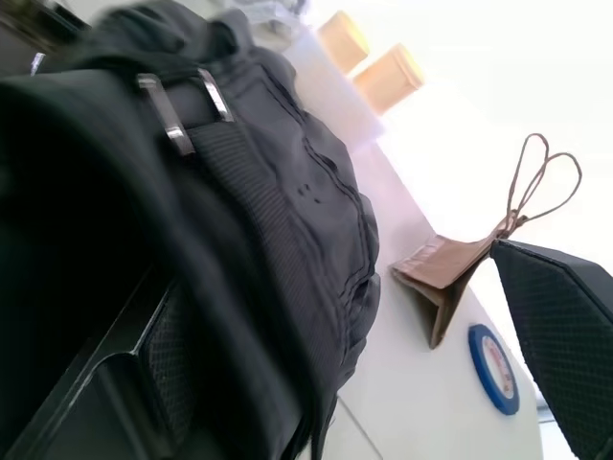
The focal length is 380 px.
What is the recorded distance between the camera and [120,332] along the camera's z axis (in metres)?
0.061

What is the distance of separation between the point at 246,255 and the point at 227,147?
1.04 inches

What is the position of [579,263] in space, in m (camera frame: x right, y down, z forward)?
(0.054, 0.006, 0.073)

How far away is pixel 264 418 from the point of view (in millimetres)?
74

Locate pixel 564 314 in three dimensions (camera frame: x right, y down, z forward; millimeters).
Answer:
(50, 16, 71)

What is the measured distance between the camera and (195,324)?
0.242 ft

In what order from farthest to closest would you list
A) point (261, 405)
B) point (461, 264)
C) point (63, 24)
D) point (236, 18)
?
point (461, 264) → point (63, 24) → point (236, 18) → point (261, 405)

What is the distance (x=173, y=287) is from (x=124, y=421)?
0.074ft

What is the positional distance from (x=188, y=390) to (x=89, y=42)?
0.338ft

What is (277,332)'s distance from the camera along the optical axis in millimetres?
81

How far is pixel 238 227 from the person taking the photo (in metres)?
0.080

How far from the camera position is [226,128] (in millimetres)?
91

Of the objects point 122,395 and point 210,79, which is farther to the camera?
point 210,79

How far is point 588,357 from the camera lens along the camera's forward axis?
6.5 cm

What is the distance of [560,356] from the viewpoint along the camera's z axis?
0.072 meters

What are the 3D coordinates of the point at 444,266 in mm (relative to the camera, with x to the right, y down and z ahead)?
(158, 40, 417)

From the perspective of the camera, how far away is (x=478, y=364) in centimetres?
48.3

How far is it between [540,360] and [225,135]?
0.279ft

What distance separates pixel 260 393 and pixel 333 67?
17.22 inches

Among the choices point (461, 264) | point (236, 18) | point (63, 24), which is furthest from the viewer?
point (461, 264)

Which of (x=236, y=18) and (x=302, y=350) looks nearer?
(x=302, y=350)

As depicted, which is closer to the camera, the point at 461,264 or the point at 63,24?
the point at 63,24
